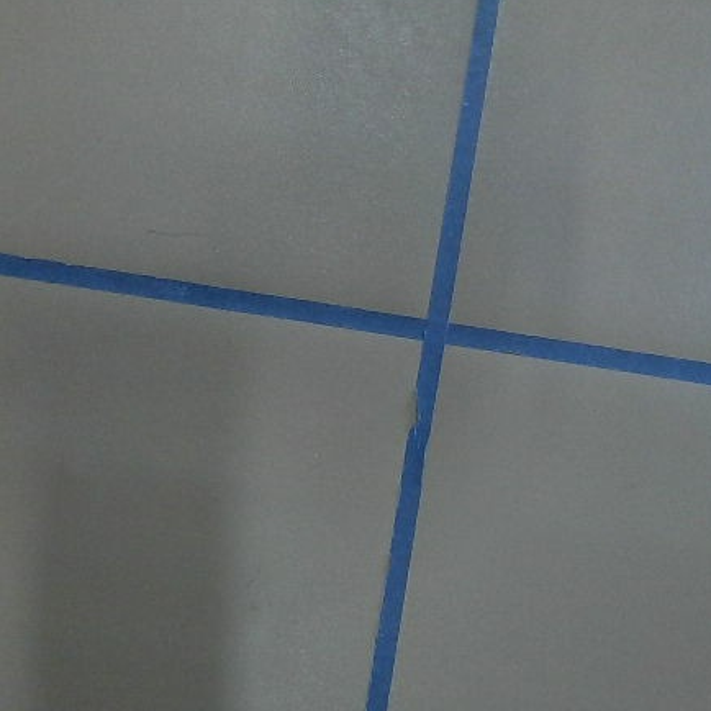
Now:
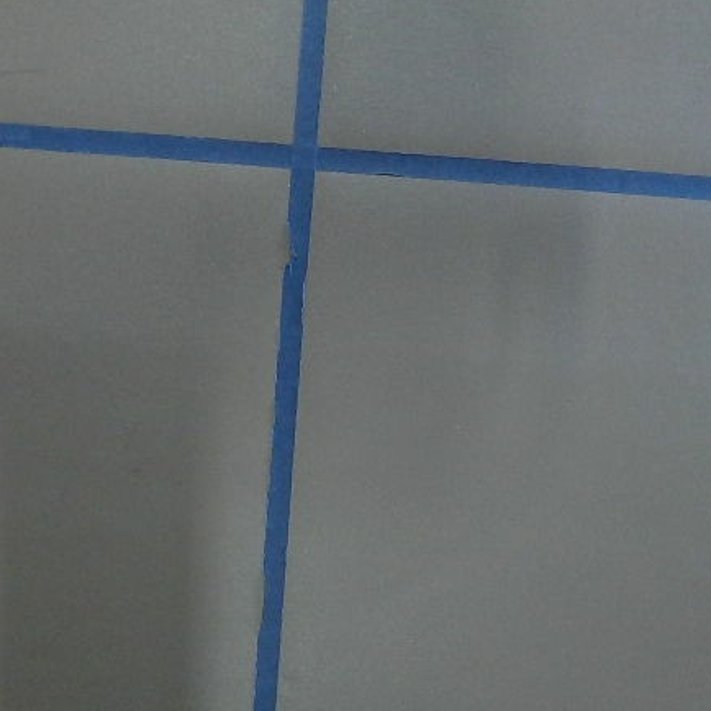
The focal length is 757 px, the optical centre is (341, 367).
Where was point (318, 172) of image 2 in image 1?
[447, 346]
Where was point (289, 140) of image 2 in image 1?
[423, 314]
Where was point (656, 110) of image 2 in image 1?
out of view
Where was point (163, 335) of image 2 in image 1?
[292, 483]
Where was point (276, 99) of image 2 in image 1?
[415, 277]
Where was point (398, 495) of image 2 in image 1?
[497, 650]
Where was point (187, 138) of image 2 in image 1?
[331, 306]
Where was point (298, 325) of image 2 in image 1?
[418, 484]
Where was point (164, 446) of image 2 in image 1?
[284, 587]
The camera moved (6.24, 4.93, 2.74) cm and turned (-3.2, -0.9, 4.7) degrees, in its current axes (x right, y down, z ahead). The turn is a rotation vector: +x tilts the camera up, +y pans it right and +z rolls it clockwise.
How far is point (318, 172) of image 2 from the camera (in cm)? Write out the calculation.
In image 1: (447, 346)
Lens distortion: small
With the camera's turn undone = (447, 346) rotated by (3.2, 0.9, -4.7) degrees = (456, 294)
Shift in x = 456 - 318 = 138 px
Pixels from centre = 456 - 341 = 115 px
Depth = (focal length · move right - pixels from centre · move ahead) / shift = (757 · 6.24 - 115 · 2.74) / 138 = (4723.68 - 315.1) / 138 = 4408.58 / 138 = 31.9 cm
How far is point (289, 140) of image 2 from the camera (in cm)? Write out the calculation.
In image 1: (423, 314)
Lens distortion: small
With the camera's turn undone = (423, 314) rotated by (3.2, 0.9, -4.7) degrees = (429, 264)
Shift in x = 429 - 289 = 140 px
Pixels from centre = 429 - 341 = 88 px
Depth = (focal length · move right - pixels from centre · move ahead) / shift = (757 · 6.24 - 88 · 2.74) / 140 = (4723.68 - 241.12) / 140 = 4482.56 / 140 = 32.0 cm
